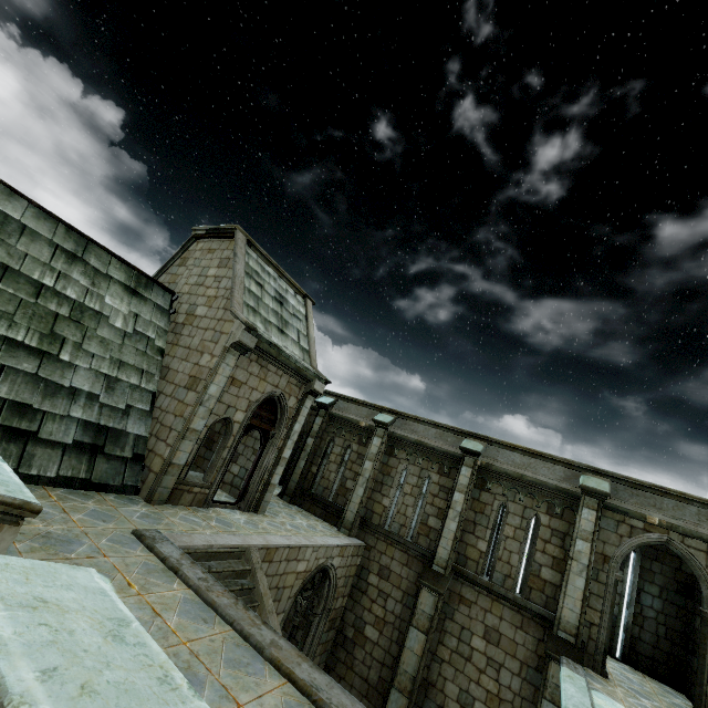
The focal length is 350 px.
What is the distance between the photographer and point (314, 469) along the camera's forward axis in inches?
625

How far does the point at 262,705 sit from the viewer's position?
12.4 feet

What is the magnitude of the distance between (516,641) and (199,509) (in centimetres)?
993

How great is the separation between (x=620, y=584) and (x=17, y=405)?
711 inches

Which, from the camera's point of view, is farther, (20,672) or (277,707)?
(277,707)

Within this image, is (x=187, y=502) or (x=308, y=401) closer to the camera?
(x=187, y=502)

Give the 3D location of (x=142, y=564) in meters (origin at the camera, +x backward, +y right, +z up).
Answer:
(-5.61, -3.35, -3.34)

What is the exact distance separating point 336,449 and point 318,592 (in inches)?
215

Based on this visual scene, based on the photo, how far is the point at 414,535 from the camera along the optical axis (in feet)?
42.2

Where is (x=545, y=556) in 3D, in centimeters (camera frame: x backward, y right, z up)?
(-1097, 595, -629)

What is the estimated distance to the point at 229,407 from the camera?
9.99m

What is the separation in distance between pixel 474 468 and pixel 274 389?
747cm

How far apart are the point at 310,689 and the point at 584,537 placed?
9.72 meters

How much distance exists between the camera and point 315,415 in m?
16.6

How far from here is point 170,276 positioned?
12.7 m

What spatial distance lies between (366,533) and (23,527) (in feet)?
35.5

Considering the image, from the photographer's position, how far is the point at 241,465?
42.0 ft

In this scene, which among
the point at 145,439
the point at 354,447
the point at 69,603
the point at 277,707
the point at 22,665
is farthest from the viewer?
the point at 354,447

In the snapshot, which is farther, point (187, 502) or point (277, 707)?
point (187, 502)

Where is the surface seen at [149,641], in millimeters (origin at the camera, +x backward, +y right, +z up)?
(-1535, -885, -1245)

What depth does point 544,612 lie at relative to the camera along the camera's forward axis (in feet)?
33.8

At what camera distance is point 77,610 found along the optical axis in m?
1.48

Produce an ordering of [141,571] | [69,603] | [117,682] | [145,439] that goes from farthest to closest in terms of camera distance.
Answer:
[145,439]
[141,571]
[69,603]
[117,682]
